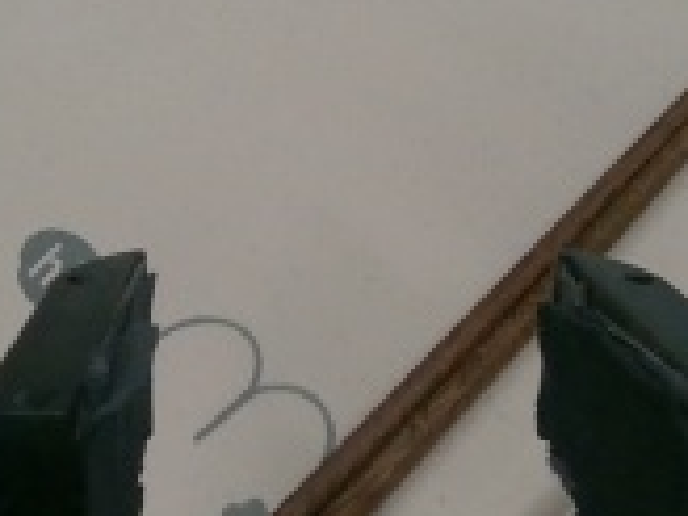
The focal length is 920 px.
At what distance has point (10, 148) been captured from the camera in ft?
0.754

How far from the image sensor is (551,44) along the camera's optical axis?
228 millimetres

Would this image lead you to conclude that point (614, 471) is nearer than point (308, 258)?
Yes

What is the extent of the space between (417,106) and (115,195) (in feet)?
0.250

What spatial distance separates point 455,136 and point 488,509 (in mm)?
87

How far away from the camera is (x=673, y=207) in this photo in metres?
0.203

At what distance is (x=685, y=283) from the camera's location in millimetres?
193

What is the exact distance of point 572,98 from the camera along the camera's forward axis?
219 mm

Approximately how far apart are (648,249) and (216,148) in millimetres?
102

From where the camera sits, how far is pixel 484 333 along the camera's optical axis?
7.52 inches

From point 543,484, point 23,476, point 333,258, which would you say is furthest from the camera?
point 333,258

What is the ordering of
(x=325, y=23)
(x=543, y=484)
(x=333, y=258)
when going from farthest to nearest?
1. (x=325, y=23)
2. (x=333, y=258)
3. (x=543, y=484)

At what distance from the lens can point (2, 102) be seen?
238mm

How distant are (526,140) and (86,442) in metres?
0.162

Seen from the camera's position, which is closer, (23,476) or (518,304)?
(23,476)

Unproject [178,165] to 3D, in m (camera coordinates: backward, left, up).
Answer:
(-0.222, 0.041, 0.023)

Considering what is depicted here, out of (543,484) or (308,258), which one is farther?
(308,258)

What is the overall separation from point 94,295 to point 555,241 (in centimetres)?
12.9

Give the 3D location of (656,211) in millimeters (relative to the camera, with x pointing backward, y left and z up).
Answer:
(-202, -67, 10)

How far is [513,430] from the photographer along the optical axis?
18.2 cm

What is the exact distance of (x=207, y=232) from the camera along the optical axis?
0.211 metres

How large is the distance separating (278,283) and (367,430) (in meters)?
0.041

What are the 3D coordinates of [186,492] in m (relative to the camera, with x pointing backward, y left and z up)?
(-0.182, 0.032, -0.047)
